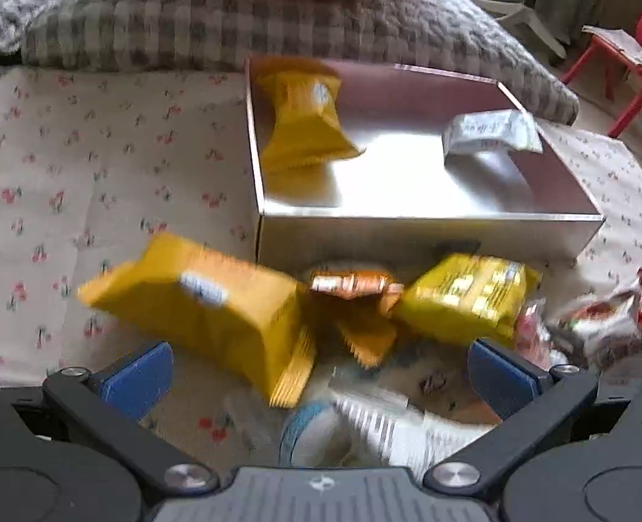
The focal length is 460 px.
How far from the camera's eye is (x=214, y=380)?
0.724 feet

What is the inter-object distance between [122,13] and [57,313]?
11.78 inches

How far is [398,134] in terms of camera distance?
1.264 feet

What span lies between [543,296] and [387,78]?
237 millimetres

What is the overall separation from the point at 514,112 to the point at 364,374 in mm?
287

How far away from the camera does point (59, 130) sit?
0.33m

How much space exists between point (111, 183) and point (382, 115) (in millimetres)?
244

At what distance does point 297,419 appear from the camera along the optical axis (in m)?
0.19

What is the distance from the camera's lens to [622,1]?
161.7 centimetres

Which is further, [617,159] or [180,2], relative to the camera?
[617,159]

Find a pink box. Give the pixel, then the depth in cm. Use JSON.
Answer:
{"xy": [422, 218], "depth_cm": 25.4}

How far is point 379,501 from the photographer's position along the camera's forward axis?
0.06m

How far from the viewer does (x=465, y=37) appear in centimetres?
44.5

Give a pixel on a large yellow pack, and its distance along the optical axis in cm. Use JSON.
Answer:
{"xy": [208, 304], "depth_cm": 19.9}

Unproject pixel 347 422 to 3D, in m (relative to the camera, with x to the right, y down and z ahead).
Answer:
(0.011, 0.066, 0.178)

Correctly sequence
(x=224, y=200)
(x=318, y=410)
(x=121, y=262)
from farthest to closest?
(x=224, y=200) → (x=121, y=262) → (x=318, y=410)

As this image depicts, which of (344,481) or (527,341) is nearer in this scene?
(344,481)

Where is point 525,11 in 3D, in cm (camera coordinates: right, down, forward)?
(88.6, -106.0, 161.0)

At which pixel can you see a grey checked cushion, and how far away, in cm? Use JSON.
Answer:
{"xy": [263, 16], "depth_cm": 39.7}

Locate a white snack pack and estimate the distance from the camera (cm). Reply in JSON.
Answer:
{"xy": [490, 132], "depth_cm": 35.3}

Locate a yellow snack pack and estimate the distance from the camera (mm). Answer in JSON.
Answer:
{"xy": [303, 120], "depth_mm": 308}

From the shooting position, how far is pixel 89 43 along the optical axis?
0.36 meters
